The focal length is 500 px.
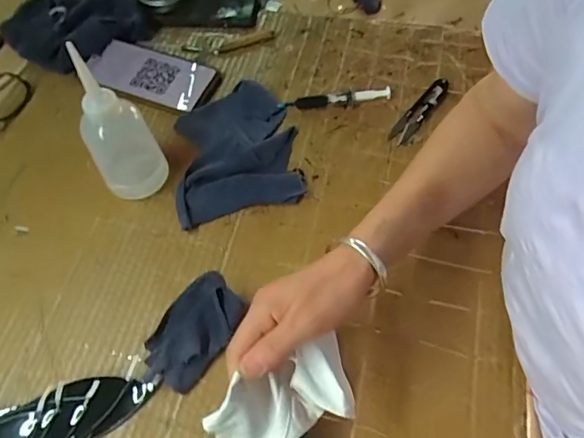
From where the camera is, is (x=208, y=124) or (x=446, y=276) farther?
(x=208, y=124)

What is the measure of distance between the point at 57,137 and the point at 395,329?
431mm

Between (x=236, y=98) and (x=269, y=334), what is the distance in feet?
0.986

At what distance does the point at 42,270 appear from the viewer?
484 millimetres

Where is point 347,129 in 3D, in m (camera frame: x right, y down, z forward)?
(0.062, -0.100, 0.558)

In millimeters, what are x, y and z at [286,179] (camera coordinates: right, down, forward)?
(-5, -42, 523)

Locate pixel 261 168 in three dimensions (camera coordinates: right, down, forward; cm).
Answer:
(-3.1, -5.2, 51.8)

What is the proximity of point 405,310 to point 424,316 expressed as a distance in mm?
18

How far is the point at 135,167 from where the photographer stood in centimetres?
49.0

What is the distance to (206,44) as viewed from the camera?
63.0 cm

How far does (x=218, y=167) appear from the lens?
0.521 m

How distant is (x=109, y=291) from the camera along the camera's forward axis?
0.470 metres

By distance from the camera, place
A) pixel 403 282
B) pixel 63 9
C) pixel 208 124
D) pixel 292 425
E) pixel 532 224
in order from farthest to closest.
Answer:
pixel 63 9, pixel 208 124, pixel 403 282, pixel 292 425, pixel 532 224

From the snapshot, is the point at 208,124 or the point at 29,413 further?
the point at 208,124

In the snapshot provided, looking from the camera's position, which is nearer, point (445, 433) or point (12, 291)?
point (445, 433)

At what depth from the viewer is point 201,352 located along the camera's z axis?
422mm

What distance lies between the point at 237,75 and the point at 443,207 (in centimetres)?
32.2

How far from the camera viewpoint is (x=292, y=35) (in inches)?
24.97

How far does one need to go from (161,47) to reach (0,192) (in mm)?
269

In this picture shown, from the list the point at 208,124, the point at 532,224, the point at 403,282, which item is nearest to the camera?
the point at 532,224

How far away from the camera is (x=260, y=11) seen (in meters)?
0.654

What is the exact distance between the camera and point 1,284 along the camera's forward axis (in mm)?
477

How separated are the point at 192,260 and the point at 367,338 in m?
0.181
